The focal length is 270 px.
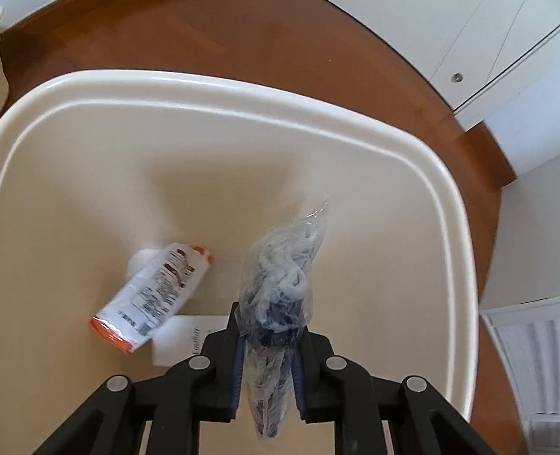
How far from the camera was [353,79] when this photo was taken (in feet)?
2.02

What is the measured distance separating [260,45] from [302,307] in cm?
66.2

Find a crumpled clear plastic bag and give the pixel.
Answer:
(277, 294)

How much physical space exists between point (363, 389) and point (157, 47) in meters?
0.67

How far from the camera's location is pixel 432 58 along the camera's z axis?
27.91 inches

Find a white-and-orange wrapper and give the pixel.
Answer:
(156, 296)

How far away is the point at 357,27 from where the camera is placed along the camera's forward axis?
0.78m

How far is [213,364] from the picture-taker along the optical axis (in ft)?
0.24

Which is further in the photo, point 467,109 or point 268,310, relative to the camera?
point 467,109

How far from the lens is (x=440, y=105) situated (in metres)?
0.79

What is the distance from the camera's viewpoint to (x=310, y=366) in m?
0.08

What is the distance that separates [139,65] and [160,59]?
0.05 metres

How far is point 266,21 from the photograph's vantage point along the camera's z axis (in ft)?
1.97

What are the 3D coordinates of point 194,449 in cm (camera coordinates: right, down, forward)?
(-1.8, 5.0, 4.1)

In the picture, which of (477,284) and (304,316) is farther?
(477,284)

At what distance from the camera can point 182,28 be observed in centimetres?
49.3

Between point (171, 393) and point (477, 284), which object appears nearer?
point (171, 393)

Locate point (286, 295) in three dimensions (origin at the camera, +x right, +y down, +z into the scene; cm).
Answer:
(0.2, 2.3, 8.7)

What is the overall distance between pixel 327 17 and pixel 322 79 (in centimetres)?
45.3
